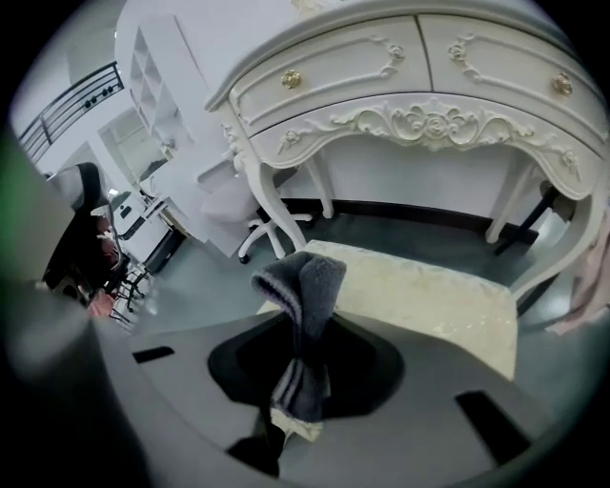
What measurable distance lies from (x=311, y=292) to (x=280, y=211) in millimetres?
469

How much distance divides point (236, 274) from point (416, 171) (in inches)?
46.25

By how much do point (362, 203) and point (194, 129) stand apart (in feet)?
3.69

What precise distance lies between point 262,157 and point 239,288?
2.540 ft

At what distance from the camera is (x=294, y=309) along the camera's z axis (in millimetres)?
85

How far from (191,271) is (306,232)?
1177 mm

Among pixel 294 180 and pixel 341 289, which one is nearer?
pixel 341 289

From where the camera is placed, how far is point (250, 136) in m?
0.30

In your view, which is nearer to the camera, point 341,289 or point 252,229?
point 341,289

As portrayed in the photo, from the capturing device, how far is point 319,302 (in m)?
0.09

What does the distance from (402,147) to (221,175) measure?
1.02 meters

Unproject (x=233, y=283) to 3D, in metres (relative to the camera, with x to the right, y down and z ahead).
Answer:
(-0.501, 0.286, 0.867)

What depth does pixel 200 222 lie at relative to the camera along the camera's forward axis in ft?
2.59

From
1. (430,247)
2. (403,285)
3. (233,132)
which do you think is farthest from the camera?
(430,247)

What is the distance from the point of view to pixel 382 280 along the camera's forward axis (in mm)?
160

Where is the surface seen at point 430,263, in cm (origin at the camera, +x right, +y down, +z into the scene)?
(55.7, 10.6, 53.9)

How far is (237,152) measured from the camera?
368 mm

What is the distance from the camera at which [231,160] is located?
29.62 inches

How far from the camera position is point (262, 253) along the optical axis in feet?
3.06

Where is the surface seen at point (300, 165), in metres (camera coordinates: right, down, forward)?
(-0.046, -0.429, 0.767)

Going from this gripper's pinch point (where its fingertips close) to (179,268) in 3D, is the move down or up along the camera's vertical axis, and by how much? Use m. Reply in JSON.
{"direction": "down", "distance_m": 0.255}

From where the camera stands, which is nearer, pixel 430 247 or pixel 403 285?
pixel 403 285

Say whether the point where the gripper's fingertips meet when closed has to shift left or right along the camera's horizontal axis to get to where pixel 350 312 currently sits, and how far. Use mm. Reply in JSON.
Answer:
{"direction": "right", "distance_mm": 54}

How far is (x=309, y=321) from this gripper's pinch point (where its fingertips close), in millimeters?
21

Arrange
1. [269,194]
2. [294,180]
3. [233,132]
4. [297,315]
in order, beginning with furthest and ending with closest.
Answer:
[294,180]
[269,194]
[233,132]
[297,315]

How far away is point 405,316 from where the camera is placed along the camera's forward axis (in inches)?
4.89

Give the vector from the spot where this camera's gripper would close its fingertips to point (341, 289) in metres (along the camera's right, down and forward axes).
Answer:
(0.048, 0.007, 0.064)
